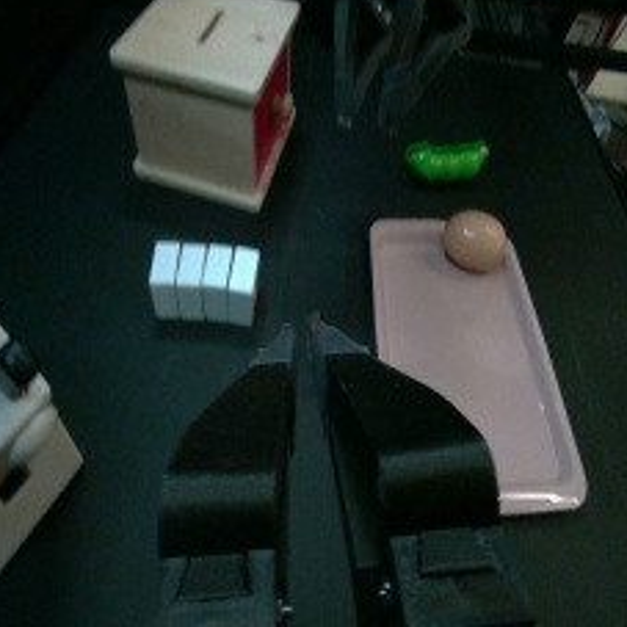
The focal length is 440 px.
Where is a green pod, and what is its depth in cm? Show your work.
Pixel: (459, 161)
Edges: (407, 161), (484, 161)
Apparent span = 484 − 407 = 77 px
Actual span ≈ 8.1 cm
Distance = focal length × actual span ÷ apparent span = 440 × 8.1 ÷ 77 = 46.3 cm
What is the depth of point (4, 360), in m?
0.230
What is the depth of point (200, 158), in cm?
43.0
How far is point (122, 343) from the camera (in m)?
0.352
